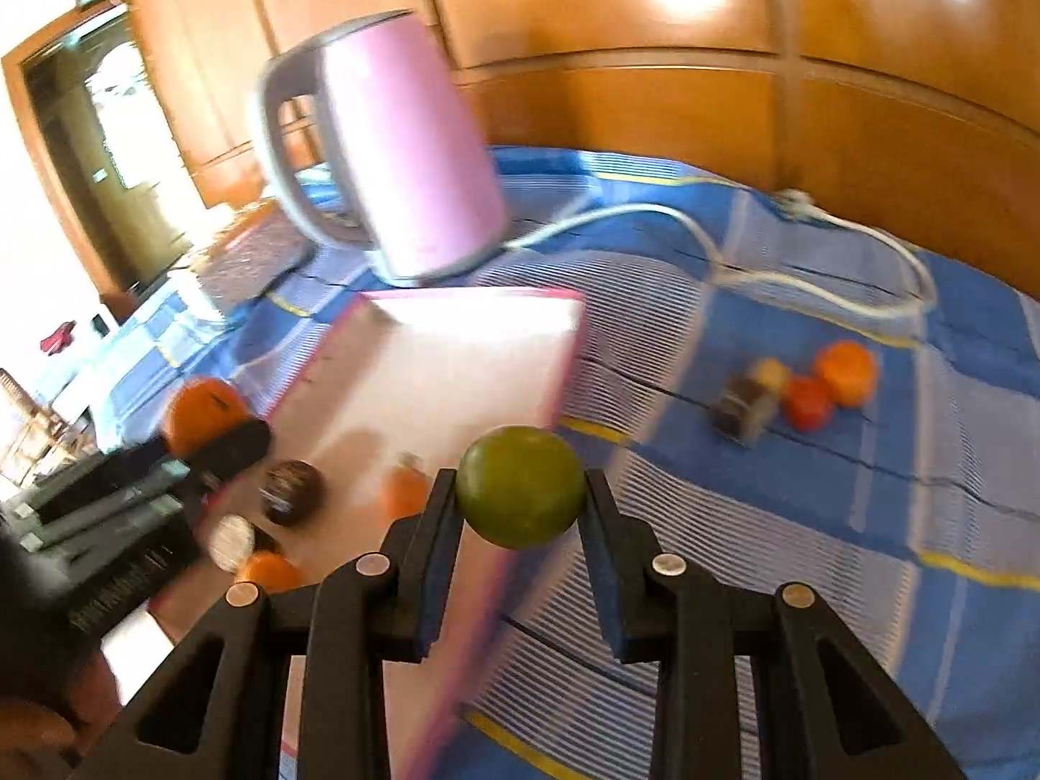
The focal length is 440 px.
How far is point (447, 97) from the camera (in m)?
0.309
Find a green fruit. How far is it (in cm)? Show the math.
Position in the image: (518, 478)
Endpoints: (456, 488), (584, 488)
Size in the image = 584 - 456 = 128 px
Actual size ≈ 3.2 cm
Depth = focal length * actual size / size in the image = 440 * 3.2 / 128 = 11.0 cm
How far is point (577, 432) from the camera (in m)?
0.241
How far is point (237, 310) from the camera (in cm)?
45.6
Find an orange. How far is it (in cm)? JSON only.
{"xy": [207, 407], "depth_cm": 13.8}
